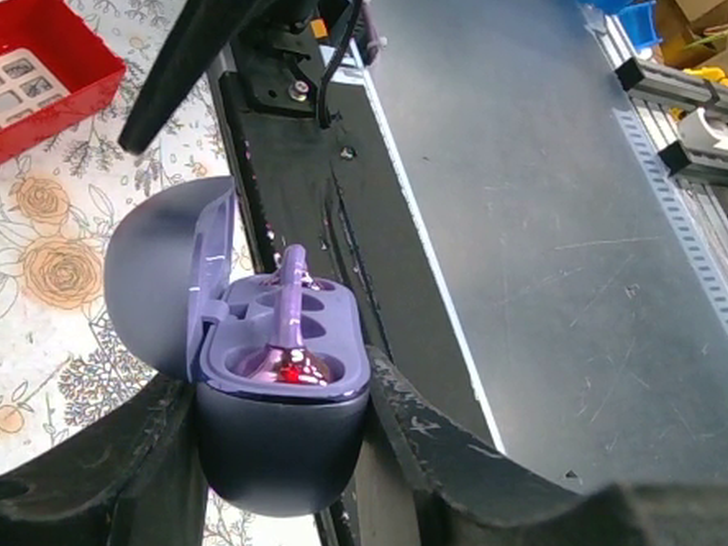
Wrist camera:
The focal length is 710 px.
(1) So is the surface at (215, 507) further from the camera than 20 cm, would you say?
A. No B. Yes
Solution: B
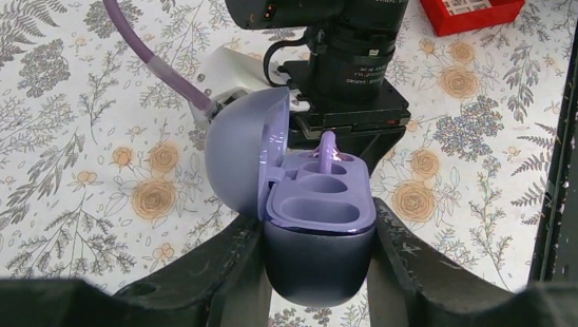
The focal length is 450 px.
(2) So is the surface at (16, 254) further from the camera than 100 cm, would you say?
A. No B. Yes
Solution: A
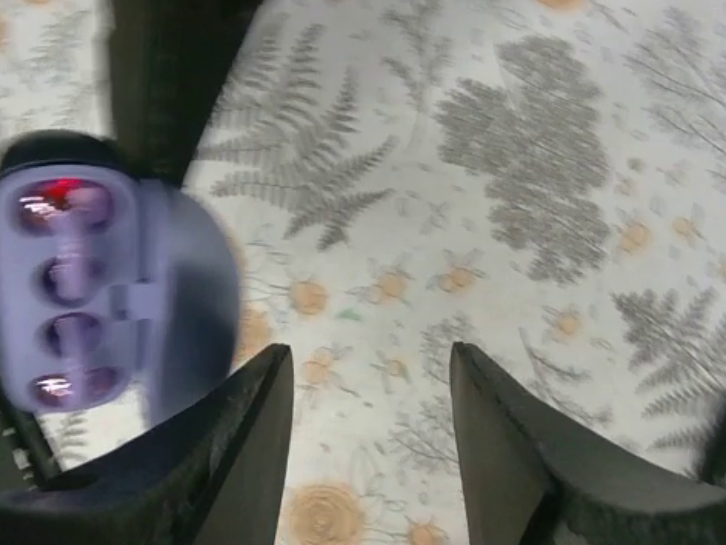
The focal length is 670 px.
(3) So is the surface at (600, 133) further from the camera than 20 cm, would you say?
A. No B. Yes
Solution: B
